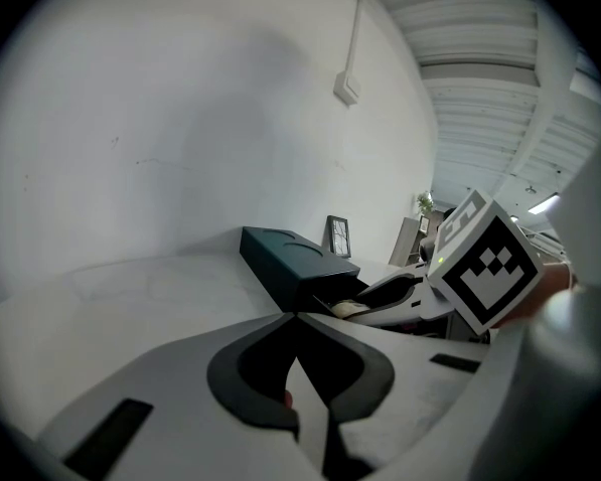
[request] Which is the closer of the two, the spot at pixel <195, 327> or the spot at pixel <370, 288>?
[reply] spot at pixel <195, 327>
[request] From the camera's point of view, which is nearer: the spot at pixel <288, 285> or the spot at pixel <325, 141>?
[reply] spot at pixel <288, 285>
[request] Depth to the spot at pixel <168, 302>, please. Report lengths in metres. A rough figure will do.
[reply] 0.16
